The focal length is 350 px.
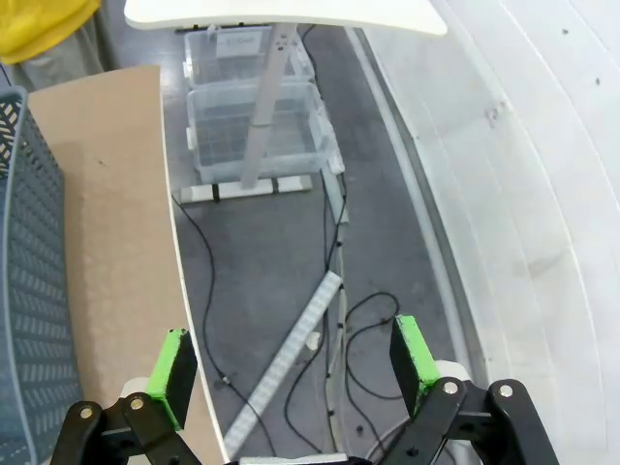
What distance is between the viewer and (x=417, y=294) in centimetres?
135.6

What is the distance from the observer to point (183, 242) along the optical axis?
120.9 cm

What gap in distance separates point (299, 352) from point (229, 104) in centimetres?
101.0

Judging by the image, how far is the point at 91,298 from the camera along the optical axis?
28.9 cm

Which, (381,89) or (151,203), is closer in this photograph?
(151,203)

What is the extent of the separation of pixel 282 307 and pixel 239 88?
2.858 feet

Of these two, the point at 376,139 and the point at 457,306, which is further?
the point at 376,139

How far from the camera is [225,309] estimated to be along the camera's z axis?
1.17 metres

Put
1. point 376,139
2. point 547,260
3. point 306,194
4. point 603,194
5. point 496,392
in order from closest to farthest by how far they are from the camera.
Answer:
point 496,392 → point 603,194 → point 547,260 → point 306,194 → point 376,139

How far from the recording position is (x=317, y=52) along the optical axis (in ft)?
5.45

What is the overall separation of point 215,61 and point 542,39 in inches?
53.16

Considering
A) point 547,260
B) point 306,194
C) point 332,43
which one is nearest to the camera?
point 547,260

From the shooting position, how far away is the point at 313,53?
165.3 cm

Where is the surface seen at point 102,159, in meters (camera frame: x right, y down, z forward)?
(-0.226, -0.090, 0.332)

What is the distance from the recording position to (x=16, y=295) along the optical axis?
0.18 meters

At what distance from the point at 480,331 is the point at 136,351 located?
4.310 feet

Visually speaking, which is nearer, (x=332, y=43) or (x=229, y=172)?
(x=229, y=172)

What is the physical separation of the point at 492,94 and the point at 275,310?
1071 millimetres

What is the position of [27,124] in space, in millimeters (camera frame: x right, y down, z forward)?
(-232, -97, 212)

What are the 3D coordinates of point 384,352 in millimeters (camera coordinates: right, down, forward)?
(276, 407, 1253)

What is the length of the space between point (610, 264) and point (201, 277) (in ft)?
4.23

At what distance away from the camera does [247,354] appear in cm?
114.3

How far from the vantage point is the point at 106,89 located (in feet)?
1.17
